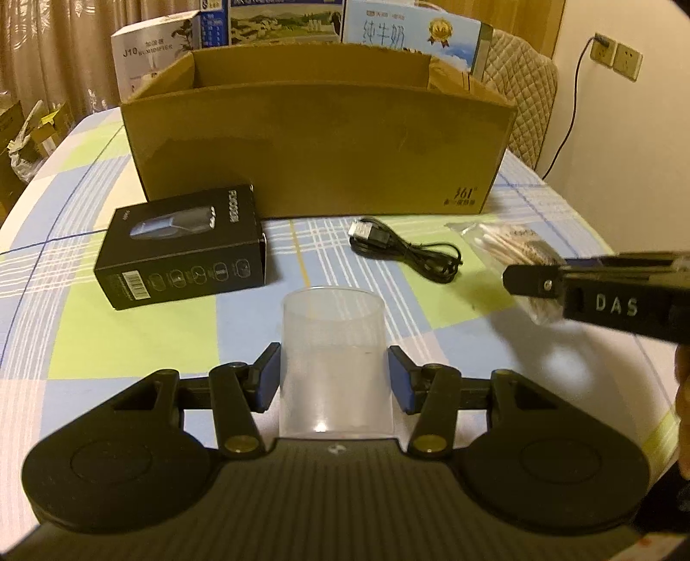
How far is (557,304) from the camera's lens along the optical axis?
5.59 inches

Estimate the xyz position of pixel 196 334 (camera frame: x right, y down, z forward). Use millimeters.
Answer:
(-94, 41, 200)

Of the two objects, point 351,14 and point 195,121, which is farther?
point 351,14

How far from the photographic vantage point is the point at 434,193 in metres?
0.288

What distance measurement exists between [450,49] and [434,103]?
0.370 m

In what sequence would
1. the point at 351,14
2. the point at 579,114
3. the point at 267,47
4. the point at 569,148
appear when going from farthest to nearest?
1. the point at 569,148
2. the point at 579,114
3. the point at 351,14
4. the point at 267,47

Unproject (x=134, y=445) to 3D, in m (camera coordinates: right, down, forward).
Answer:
(-0.043, 0.037, 0.051)

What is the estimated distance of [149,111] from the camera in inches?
7.36

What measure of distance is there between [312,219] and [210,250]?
0.116m

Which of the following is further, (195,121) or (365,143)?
(365,143)

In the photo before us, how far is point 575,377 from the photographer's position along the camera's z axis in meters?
0.188

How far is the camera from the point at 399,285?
244 mm

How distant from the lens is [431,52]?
46.7cm

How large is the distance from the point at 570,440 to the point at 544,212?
0.375 metres

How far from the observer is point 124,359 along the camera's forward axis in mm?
179

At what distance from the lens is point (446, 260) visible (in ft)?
0.806

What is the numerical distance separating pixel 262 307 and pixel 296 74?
0.309 metres
